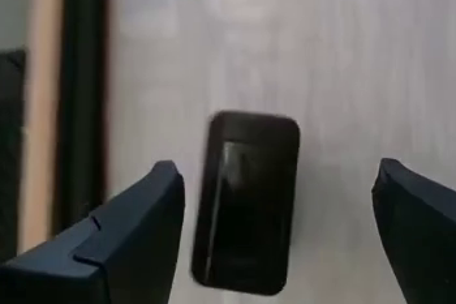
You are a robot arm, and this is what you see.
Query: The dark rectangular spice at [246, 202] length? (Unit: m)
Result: It measures roughly 0.057 m.
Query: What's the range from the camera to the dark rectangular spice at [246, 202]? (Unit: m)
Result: I'd say 0.136 m.
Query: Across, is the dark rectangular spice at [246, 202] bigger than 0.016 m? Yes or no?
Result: Yes
